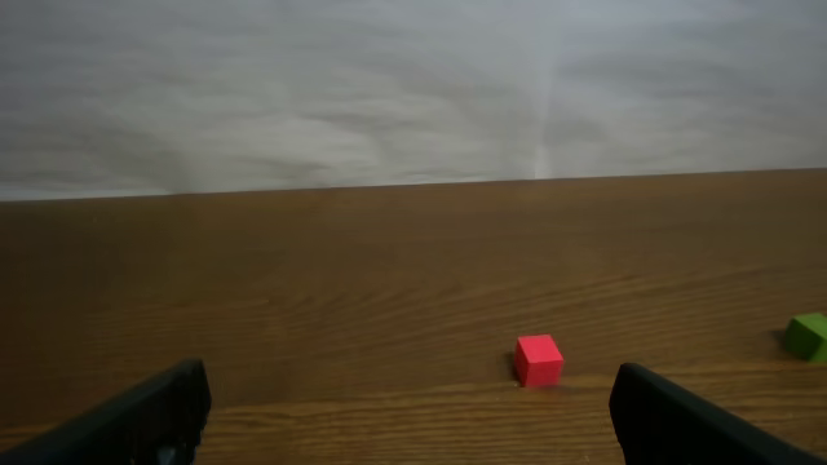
In 3D, how far are the fingertips from the red cube near (x=538, y=357) (inches)? Tell me briefly. 9.2 inches, roughly.
How close are the fingertips to the green cube near (x=805, y=336), distance-wise (inches)? Tell me briefly. Approximately 15.8 inches.
